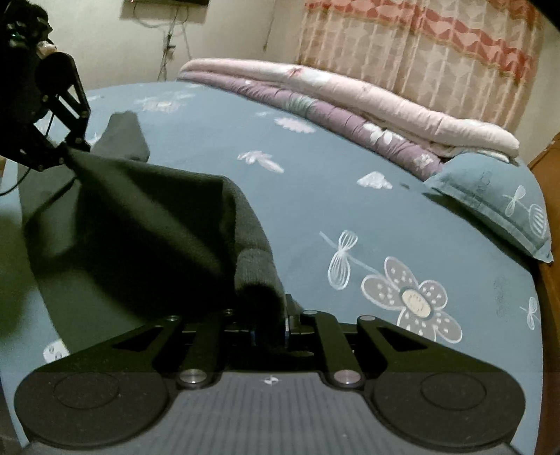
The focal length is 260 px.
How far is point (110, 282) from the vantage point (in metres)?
0.22

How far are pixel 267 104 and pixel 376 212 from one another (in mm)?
820

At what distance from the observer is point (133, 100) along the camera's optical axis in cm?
81.7

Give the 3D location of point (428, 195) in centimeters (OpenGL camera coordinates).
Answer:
(43.0, 12.3, -61.5)

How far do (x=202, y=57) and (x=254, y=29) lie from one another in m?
0.70

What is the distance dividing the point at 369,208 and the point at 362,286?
0.21 meters

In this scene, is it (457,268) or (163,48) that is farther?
(163,48)

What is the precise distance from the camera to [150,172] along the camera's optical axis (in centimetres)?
13.4

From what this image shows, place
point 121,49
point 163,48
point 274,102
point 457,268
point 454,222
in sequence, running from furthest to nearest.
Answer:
point 163,48, point 121,49, point 274,102, point 454,222, point 457,268

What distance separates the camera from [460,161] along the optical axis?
577mm

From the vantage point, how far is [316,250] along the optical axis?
341 mm

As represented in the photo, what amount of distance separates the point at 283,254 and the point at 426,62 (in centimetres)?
236.5

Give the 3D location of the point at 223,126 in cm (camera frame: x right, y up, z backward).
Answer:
(-13.8, 32.3, -68.2)

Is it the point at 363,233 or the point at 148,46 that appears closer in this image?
the point at 363,233

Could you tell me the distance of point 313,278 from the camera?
0.30 m

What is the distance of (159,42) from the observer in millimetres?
1511

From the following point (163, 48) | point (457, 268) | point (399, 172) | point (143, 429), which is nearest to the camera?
point (143, 429)

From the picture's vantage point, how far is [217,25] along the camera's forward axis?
5.766 ft

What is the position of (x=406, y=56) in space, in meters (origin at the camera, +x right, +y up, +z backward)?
(1.177, 1.615, -1.636)

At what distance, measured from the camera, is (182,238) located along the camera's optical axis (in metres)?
0.14

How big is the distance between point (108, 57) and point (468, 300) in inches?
92.36

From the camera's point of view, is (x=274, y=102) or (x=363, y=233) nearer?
(x=363, y=233)

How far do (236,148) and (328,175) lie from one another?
0.21m
